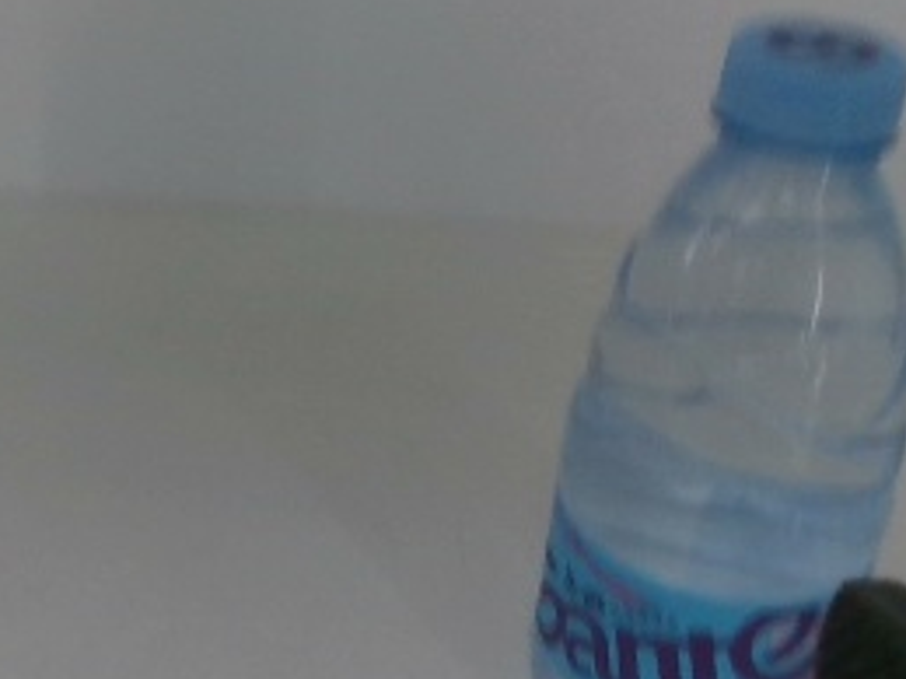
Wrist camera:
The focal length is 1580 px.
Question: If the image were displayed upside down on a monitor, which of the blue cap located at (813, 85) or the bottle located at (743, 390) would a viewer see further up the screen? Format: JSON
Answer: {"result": "the bottle"}

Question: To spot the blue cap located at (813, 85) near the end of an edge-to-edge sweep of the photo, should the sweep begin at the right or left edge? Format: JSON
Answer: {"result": "left"}

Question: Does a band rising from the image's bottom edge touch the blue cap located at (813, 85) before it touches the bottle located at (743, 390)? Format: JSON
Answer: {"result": "no"}

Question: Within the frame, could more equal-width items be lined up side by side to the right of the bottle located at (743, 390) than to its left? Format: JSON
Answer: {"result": "no"}

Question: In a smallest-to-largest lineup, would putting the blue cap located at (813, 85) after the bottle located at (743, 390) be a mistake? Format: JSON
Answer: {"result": "yes"}

